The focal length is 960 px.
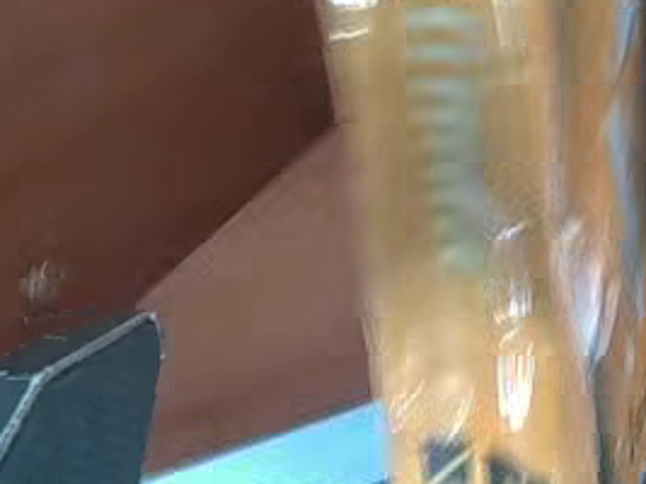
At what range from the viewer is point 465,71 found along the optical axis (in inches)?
3.33

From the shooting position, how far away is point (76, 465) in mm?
81

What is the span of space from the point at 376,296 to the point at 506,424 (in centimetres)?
1.9

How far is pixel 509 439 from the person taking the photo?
100 millimetres

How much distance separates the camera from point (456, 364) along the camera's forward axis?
0.325 feet

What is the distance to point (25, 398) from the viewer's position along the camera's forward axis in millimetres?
75

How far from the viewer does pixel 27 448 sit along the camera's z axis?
0.07 metres

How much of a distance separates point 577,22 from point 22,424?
5.8 centimetres

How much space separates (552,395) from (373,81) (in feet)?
0.12

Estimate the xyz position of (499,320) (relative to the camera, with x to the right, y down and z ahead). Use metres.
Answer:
(0.018, 0.008, 0.093)

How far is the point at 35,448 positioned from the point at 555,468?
0.05 m

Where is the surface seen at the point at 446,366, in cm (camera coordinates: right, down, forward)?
(1.3, 1.3, 10.0)

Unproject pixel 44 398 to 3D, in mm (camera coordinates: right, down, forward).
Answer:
(-22, 12, 77)

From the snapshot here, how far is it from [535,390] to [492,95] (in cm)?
3.1

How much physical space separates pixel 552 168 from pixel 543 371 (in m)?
0.02

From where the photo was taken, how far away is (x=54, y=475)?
3.04 inches

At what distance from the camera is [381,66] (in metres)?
0.09

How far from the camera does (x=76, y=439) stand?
8.2cm
